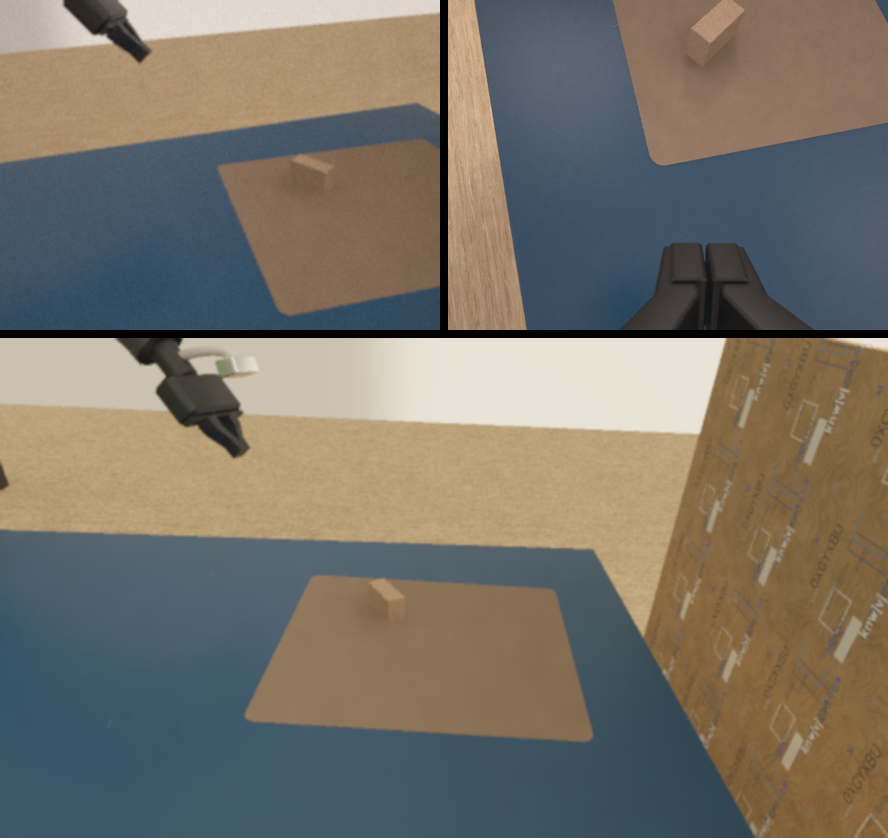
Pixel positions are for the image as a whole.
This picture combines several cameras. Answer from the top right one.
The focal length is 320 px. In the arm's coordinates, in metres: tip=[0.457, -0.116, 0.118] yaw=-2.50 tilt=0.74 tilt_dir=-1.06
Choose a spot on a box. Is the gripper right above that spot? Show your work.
Box: pixel (713, 31)
Going straight down, the gripper lands at: (654, 277)
Offset right in the image ~ 0.051 m
Offset up in the image ~ 0.230 m
Image right, in the arm's axes = (cos(yaw), sin(yaw)) = (cos(-2.50), sin(-2.50)) = (-0.801, -0.598)
Image up, in the arm's axes = (-sin(yaw), cos(yaw)) = (0.598, -0.801)
Move = offset right * image right + offset up * image up = 0.051 * (-0.801, -0.598) + 0.230 * (0.598, -0.801) = (0.097, -0.215) m
Target = tip + move = (0.457, -0.116) + (0.097, -0.215) = (0.554, -0.331) m
Distance to move = sqrt(0.097**2 + (-0.215)**2) = 0.236 m
Lined up (within 0.02 m)? 0.236 >= 0.02, so no
